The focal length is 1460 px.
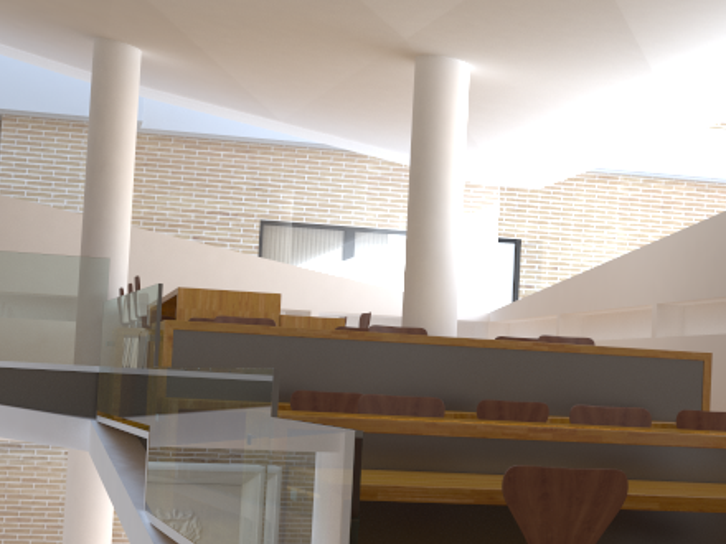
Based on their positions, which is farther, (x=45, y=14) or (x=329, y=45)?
(x=45, y=14)

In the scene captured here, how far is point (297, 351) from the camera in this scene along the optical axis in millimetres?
8035

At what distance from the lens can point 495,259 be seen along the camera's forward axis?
625 inches

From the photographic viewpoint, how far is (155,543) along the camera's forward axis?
721cm

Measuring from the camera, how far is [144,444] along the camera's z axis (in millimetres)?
9593

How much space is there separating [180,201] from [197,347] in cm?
745

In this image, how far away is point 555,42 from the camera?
10242mm

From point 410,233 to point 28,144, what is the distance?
5361 millimetres

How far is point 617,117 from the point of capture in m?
12.2

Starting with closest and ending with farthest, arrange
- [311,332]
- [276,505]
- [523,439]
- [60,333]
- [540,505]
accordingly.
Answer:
[540,505] → [276,505] → [523,439] → [311,332] → [60,333]

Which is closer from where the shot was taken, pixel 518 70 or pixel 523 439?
pixel 523 439

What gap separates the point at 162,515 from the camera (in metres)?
7.23

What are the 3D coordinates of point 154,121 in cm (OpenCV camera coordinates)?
(-216, -156, 1521)

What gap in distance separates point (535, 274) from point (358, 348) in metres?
6.68

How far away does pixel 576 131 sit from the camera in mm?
13006

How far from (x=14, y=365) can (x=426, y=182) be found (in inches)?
132

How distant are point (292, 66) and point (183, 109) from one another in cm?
300

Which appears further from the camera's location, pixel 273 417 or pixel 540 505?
pixel 273 417

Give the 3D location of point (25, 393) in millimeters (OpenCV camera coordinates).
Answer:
(-2413, 869, 10456)

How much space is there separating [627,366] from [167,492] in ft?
9.36

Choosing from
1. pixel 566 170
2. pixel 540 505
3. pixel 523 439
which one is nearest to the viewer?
pixel 540 505

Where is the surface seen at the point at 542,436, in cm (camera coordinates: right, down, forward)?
(65, 60, 533)

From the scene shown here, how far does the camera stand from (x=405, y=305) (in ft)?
36.8
